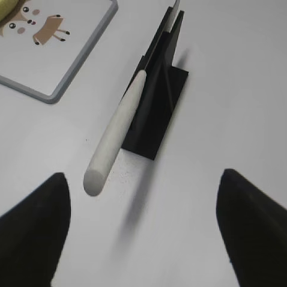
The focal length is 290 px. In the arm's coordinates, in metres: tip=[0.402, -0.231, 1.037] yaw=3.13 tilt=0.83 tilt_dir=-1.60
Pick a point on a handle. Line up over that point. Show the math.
Handle: pixel (115, 135)
Going straight down, the gripper lands at: (136, 237)
Gap right in the image ≈ -0.021 m
Gap up in the image ≈ 0.075 m
Image right, in the arm's axes = (cos(yaw), sin(yaw)) = (cos(3.13), sin(3.13)) = (-1.000, 0.012)
Image up, in the arm's axes = (-sin(yaw), cos(yaw)) = (-0.012, -1.000)
Move = gap right × image right + gap up × image up = -0.021 × (-1.000, 0.012) + 0.075 × (-0.012, -1.000) = (0.020, -0.075) m
Target = tip + move = (0.402, -0.231) + (0.020, -0.075) = (0.422, -0.306) m
Distance to move = √(0.020² + (-0.075)²) = 0.078 m
Lined up already (within 0.02 m)? 0.078 ≥ 0.02, so no
